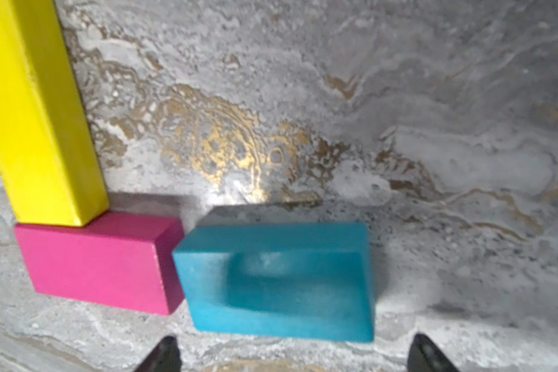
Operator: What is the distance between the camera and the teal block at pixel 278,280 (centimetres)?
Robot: 9.9 cm
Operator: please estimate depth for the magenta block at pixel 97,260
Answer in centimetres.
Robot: 12.0 cm
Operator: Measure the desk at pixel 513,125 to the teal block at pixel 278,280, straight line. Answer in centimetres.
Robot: 7.3 cm
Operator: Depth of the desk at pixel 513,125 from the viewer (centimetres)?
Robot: 8.6 cm
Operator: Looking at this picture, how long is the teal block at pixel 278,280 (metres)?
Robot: 0.058 m
